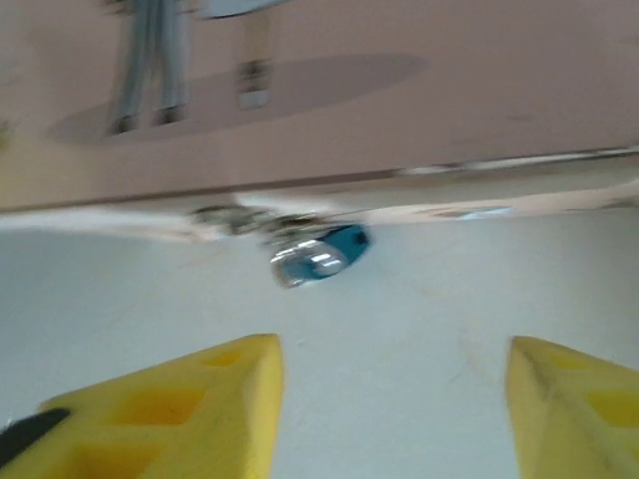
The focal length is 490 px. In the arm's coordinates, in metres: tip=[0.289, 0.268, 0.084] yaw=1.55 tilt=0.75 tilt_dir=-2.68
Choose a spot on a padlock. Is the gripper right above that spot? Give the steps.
Padlock: pixel (321, 254)
Going straight down, the gripper lands at: (480, 327)
Gap right in the picture ≈ -0.048 m
Gap up in the picture ≈ 0.023 m
Picture right, in the arm's axes = (cos(yaw), sin(yaw)) = (cos(1.55), sin(1.55)) = (0.021, 1.000)
Picture up, in the arm's axes = (-sin(yaw), cos(yaw)) = (-1.000, 0.021)
Move = gap right × picture right + gap up × picture up = -0.048 × (0.021, 1.000) + 0.023 × (-1.000, 0.021) = (-0.024, -0.048) m
New position = tip + move = (0.289, 0.268) + (-0.024, -0.048) = (0.265, 0.220) m
Length of the move = √((-0.024)² + (-0.048)²) = 0.054 m
Lined up (within 0.02 m)? 0.054 ≥ 0.02, so no
